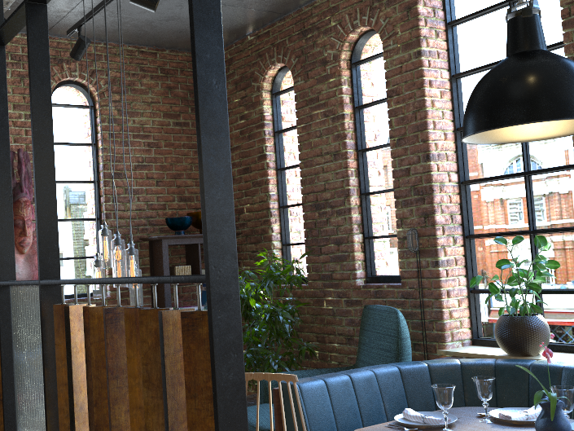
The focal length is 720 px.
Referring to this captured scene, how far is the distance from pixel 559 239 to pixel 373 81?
1663mm

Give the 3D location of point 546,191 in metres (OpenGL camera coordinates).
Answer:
(1.46, 0.14, -4.33)

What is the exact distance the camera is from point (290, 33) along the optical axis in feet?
18.5

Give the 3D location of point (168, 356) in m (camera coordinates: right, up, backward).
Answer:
(-0.18, -0.22, -1.12)

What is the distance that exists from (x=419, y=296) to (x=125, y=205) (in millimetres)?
2514

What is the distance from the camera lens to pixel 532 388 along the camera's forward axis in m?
3.85

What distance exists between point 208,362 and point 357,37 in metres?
4.42

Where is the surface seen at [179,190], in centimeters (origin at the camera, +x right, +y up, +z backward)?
(-93, 22, -614)

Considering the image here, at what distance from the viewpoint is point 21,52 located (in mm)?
5371

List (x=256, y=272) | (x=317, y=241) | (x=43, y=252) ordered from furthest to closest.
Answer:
(x=256, y=272), (x=317, y=241), (x=43, y=252)

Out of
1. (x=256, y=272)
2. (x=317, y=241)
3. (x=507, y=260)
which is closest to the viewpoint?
(x=507, y=260)

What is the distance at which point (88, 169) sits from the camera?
576cm

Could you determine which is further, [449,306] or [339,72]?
[339,72]

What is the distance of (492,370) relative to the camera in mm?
3968

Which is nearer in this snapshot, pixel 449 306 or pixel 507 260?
pixel 507 260

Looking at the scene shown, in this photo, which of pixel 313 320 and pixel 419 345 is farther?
pixel 313 320

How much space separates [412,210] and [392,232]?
1.23 feet

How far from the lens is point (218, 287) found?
103 cm

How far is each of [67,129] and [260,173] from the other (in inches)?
63.9

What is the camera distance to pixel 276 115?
599 cm

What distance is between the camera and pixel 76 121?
5736 mm

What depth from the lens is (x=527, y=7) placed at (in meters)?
2.93

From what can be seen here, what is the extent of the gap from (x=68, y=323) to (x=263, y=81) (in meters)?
4.67
